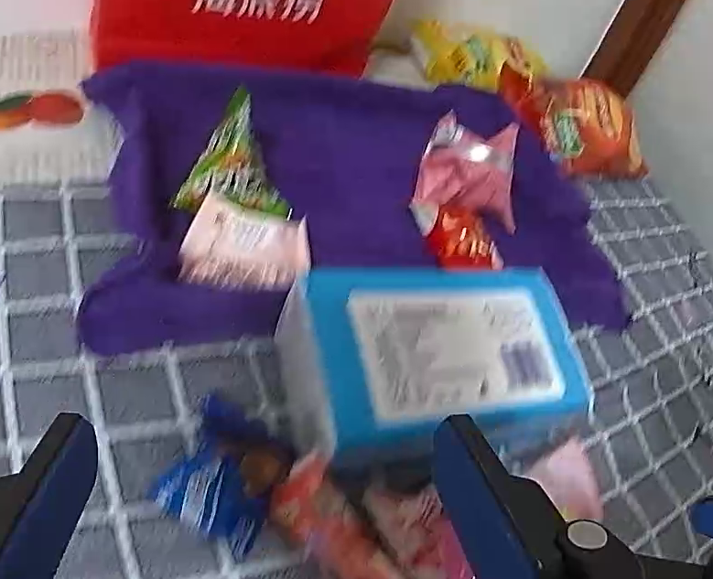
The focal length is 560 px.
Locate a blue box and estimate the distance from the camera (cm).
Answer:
[446, 350], 26.7 cm

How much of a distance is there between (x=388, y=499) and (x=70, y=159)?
11.23 inches

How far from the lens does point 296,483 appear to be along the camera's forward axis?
0.787 ft

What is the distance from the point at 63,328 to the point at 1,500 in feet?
0.696

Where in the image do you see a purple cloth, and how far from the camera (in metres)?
[350,135], 0.433 metres

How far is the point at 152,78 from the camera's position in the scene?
35.3 cm

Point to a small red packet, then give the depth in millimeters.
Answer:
(464, 241), 374 millimeters

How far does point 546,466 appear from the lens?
301 millimetres

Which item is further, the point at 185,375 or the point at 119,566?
the point at 185,375

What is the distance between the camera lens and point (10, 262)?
26.8 cm

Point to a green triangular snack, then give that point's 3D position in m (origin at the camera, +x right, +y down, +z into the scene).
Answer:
(232, 167), at (-0.070, -0.071, 0.315)

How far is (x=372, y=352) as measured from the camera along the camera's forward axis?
25.1 centimetres

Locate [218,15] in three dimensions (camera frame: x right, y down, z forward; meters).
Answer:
(-0.093, -0.197, 0.359)

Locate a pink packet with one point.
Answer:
(464, 172)

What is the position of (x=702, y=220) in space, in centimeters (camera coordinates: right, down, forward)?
(49.2, -9.0, 68.0)

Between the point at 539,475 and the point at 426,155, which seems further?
the point at 426,155

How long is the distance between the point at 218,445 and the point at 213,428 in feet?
0.034

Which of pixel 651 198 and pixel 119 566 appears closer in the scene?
pixel 119 566

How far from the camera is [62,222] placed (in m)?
0.295

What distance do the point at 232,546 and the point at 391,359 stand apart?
111 millimetres

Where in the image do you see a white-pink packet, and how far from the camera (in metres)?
[244, 241], 0.307 metres

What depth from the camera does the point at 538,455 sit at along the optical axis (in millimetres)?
321

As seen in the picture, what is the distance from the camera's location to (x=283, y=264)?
0.308 meters
